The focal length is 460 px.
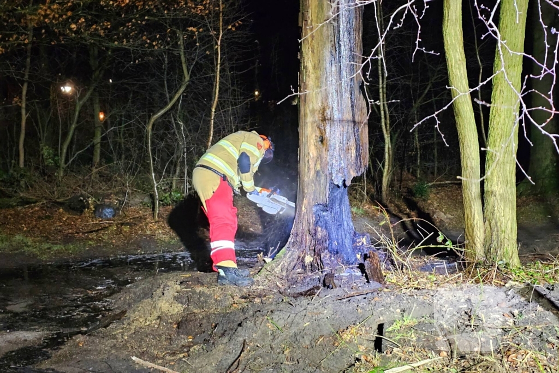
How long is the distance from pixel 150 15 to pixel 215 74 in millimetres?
2182

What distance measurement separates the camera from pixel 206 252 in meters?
8.41

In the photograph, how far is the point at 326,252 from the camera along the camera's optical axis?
5164mm

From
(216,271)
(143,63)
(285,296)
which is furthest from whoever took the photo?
(143,63)

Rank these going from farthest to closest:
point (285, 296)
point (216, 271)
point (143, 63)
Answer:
point (143, 63)
point (216, 271)
point (285, 296)

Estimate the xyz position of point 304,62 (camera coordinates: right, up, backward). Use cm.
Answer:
(28, 141, -521)

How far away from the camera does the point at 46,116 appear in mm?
15352

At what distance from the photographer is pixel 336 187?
5234 millimetres

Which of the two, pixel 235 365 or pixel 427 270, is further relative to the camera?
pixel 427 270

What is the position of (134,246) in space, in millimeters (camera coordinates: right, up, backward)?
(-2822, -1169, -8898)

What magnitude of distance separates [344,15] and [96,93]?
39.1ft

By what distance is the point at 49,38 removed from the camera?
11.2 m

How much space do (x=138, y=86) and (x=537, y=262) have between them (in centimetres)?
1360

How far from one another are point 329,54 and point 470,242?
8.70ft

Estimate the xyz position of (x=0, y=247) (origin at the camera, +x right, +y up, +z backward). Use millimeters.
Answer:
(-5007, -1098, -8211)

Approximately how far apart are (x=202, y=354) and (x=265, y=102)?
41.3 feet

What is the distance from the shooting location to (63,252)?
27.0ft

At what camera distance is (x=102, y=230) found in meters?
9.79

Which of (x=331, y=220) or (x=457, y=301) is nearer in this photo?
(x=457, y=301)

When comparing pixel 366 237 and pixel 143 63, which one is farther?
pixel 143 63

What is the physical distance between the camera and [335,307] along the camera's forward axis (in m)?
4.24

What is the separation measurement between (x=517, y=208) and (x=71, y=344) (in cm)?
1072

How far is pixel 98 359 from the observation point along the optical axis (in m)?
3.98
